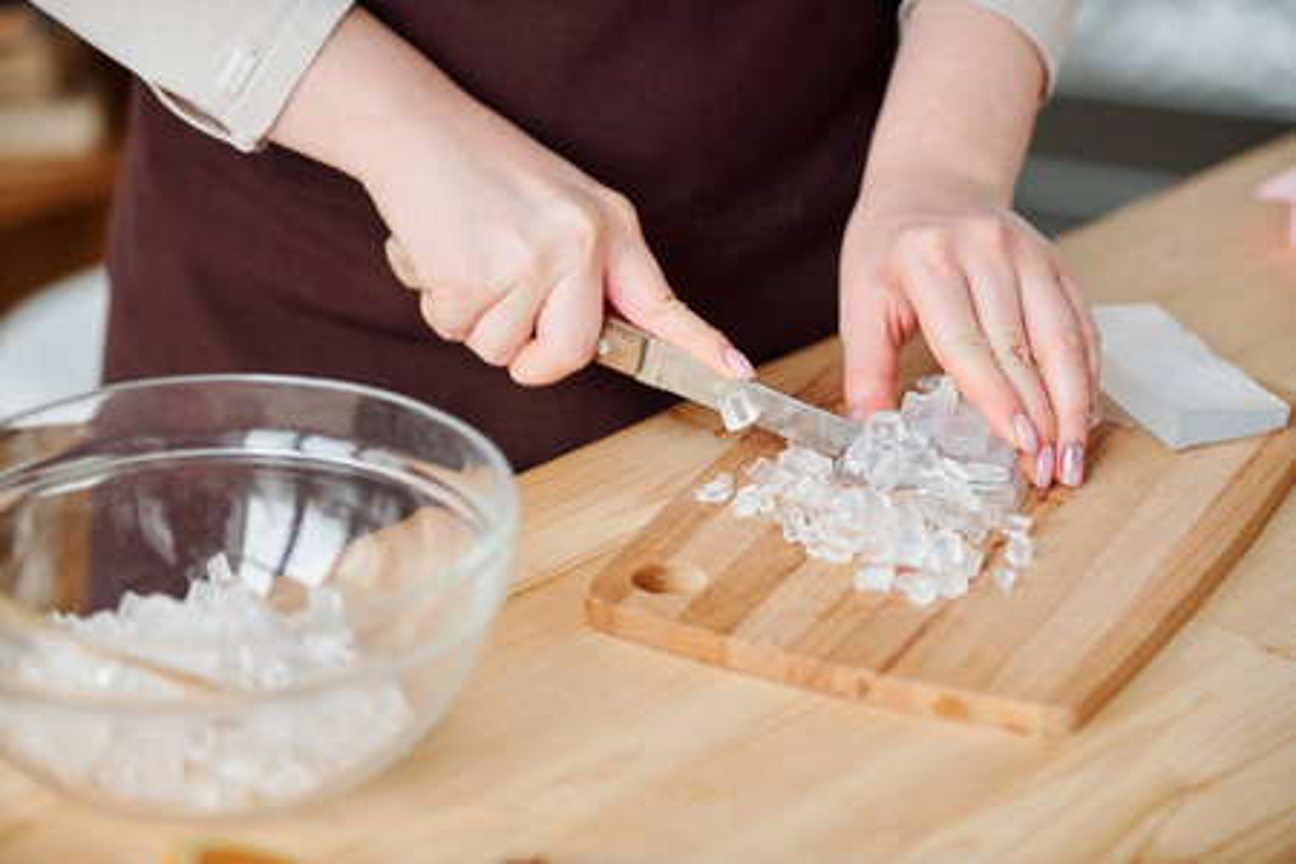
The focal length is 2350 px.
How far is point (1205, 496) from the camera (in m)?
0.926
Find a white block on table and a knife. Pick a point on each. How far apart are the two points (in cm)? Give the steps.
White block on table: pixel (1179, 381), depth ≈ 99.1 cm
Knife: pixel (692, 375), depth ≈ 94.7 cm
Gap across the image ≈ 20.6 cm
Depth gap = 99.1 - 94.7 = 4.4 cm
Total distance = √(gap across the image² + depth gap²) = √(20.6² + 4.4²) = 21.1 cm
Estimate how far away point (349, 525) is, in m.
0.863
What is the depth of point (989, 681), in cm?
80.8
